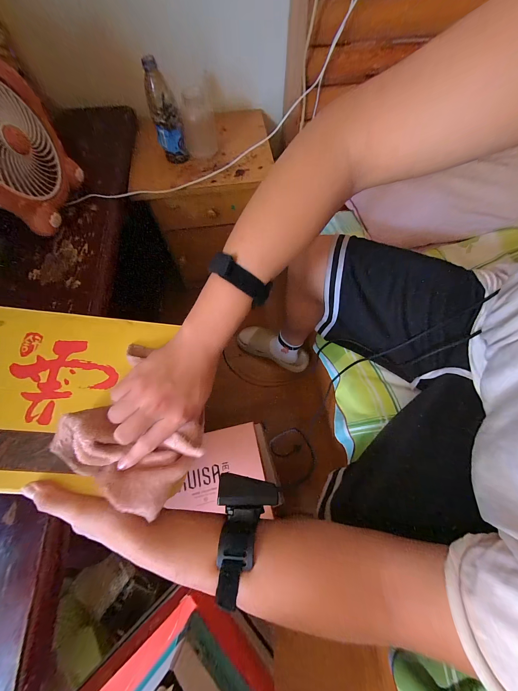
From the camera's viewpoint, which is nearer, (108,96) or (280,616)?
(280,616)

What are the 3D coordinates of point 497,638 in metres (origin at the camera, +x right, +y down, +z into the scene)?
(0.146, 0.179, 0.148)

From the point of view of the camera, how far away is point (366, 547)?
9.24 inches

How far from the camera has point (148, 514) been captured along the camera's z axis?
0.257 meters

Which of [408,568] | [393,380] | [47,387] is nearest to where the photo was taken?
[408,568]

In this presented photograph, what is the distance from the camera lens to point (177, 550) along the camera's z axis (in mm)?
243

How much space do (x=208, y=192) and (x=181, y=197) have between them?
0.077 metres

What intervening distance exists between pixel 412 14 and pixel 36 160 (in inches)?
34.14

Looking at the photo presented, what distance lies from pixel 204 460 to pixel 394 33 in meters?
1.088

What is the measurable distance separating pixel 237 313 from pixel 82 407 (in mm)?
225

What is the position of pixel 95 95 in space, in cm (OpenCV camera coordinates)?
(-48.3, -74.0, 71.6)

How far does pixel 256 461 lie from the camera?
0.609 metres

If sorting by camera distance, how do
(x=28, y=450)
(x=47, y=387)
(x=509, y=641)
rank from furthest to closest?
(x=47, y=387)
(x=28, y=450)
(x=509, y=641)

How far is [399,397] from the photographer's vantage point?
45.9cm

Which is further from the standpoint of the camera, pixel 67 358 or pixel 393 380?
pixel 393 380

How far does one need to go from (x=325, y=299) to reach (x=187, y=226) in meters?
0.532

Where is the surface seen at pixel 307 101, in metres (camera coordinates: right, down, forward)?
(0.119, -0.603, 0.598)

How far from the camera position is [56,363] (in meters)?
0.317

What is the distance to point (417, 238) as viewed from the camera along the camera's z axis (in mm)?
578

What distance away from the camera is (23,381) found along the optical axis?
11.96 inches

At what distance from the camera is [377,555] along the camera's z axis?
227 millimetres

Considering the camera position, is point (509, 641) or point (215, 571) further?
point (215, 571)

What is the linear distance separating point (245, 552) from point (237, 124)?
101.7 cm
